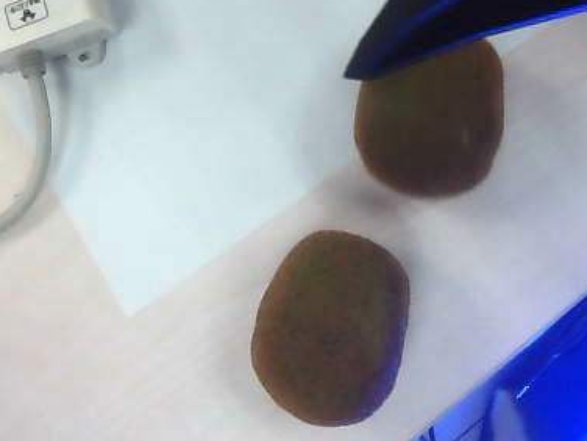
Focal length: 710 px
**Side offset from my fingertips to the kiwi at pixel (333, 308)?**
1.0 in right.

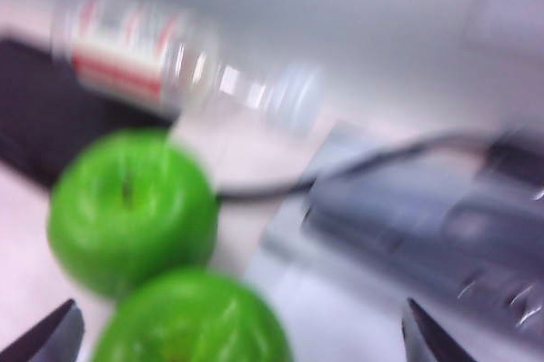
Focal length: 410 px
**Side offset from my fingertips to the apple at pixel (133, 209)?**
2.3 in left.

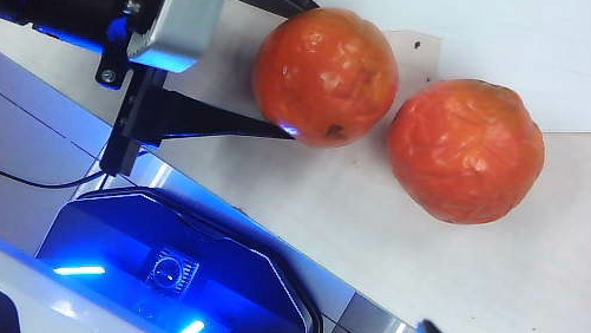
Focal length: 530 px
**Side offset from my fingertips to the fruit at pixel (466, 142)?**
4.2 in right.

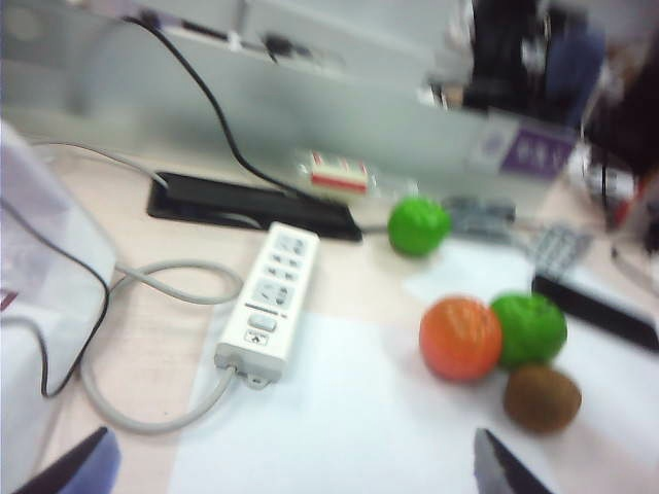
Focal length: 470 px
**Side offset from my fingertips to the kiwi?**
7.1 in right.

